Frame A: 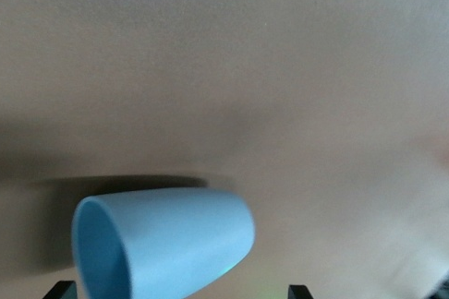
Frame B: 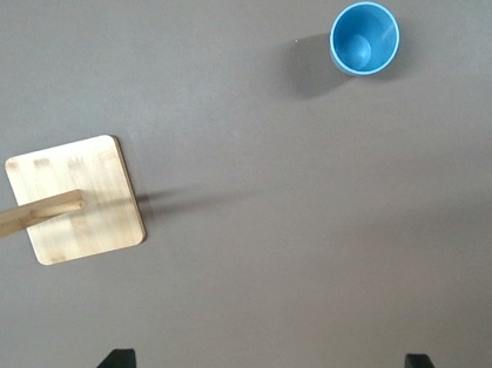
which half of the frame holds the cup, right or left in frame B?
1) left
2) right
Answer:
2
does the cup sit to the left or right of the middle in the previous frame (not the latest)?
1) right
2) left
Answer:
2
